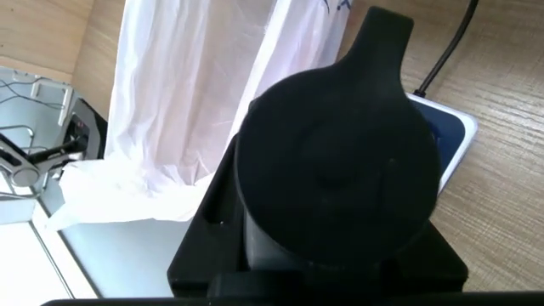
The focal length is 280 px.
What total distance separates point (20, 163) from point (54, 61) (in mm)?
1168

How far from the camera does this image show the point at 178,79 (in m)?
0.33

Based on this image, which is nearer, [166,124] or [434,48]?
[434,48]

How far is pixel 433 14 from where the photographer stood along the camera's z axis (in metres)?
0.21

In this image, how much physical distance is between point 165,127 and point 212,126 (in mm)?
60

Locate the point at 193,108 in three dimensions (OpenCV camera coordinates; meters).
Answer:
(-0.102, -0.057, 0.361)

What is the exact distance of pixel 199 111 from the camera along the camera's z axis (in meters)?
0.36

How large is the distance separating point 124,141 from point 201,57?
13.6cm

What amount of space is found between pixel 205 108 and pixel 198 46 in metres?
0.08

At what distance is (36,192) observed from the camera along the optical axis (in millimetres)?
2310

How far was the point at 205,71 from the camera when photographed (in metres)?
0.35

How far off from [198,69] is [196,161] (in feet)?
0.39

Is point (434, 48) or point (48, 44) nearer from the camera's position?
point (434, 48)

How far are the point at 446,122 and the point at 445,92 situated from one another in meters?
0.06

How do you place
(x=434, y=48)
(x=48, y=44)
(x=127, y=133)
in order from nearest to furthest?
1. (x=434, y=48)
2. (x=127, y=133)
3. (x=48, y=44)

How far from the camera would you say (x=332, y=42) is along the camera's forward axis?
24.3cm

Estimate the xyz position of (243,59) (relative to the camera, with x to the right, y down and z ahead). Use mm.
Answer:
(-34, -111, 335)

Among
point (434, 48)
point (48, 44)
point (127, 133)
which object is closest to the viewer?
point (434, 48)

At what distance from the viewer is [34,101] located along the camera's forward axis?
2.29 meters

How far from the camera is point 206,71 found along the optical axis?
34.7 centimetres

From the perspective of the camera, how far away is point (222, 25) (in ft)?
1.08

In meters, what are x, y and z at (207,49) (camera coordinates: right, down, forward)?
(-0.078, -0.124, 0.335)
